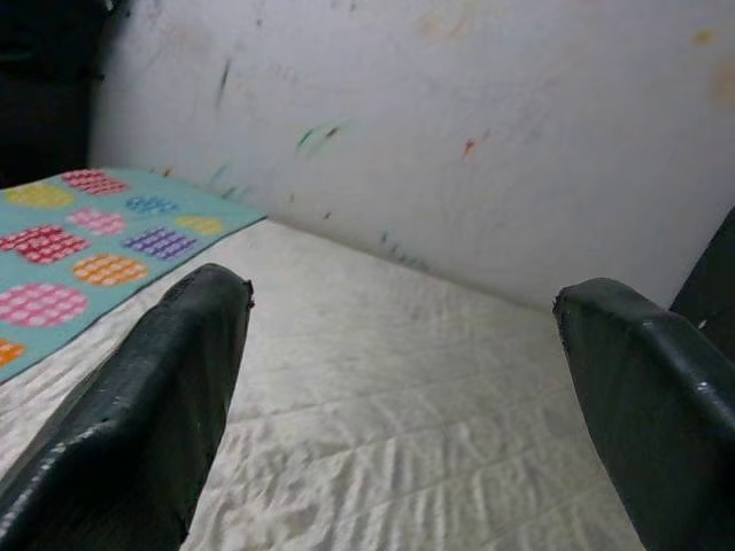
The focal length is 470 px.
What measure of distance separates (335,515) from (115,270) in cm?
65.9

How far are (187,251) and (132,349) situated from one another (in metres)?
1.094

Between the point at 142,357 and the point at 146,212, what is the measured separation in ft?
4.142

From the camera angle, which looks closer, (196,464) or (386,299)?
(196,464)

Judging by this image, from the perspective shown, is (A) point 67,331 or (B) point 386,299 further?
(B) point 386,299

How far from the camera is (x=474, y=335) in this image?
112.4 cm

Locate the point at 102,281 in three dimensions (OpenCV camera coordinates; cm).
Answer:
(-50.3, 1.9, 88.3)

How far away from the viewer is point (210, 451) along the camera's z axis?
0.081m

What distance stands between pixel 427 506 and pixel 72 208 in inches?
40.22

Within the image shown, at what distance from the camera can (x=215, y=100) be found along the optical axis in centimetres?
137.6

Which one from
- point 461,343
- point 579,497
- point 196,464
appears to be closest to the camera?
point 196,464

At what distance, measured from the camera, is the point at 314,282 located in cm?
113.2

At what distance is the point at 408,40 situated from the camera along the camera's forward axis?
1243mm

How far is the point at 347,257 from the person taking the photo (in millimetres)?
1337

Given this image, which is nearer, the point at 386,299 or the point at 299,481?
the point at 299,481

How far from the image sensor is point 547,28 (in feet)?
3.851

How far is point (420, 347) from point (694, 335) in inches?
37.40

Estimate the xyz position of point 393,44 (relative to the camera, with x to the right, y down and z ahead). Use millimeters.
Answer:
(65, -610, 1252)

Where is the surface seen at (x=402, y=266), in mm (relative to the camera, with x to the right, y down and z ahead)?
(100, -15, 1399)

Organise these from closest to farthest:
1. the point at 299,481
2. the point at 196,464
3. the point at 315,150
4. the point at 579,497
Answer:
the point at 196,464, the point at 299,481, the point at 579,497, the point at 315,150

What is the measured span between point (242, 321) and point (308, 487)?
1.879 feet

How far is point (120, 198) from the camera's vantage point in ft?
4.025

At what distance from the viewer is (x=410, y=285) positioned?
129.0cm
